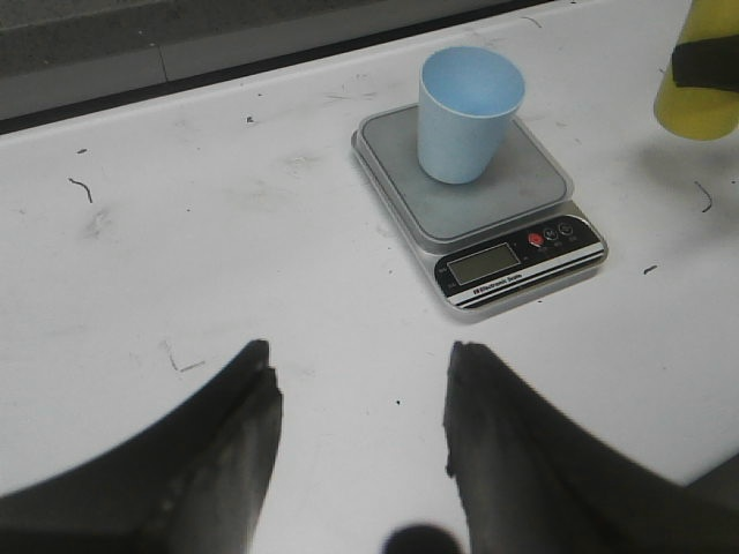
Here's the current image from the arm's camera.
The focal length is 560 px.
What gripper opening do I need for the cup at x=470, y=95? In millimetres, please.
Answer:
65 mm
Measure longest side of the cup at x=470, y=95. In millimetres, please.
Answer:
98 mm
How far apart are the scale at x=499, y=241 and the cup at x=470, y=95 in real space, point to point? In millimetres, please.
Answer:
115 mm
